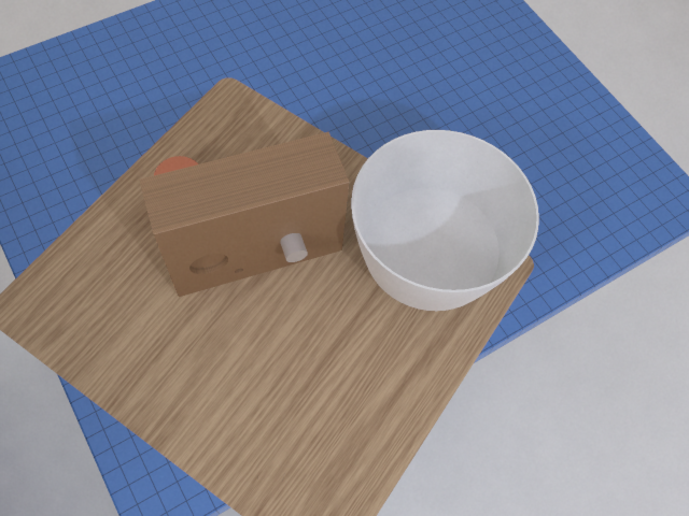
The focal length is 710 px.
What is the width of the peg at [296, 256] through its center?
2.2cm.

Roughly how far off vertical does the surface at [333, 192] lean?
0°.

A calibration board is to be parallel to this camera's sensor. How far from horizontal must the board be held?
27°.

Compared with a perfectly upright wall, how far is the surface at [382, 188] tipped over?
13°.

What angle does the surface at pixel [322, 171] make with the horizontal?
0°.

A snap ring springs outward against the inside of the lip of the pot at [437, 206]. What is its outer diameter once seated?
18.0cm.

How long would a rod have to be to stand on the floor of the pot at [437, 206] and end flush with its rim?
8.2cm.

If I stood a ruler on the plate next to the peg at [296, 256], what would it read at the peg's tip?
2.0cm.

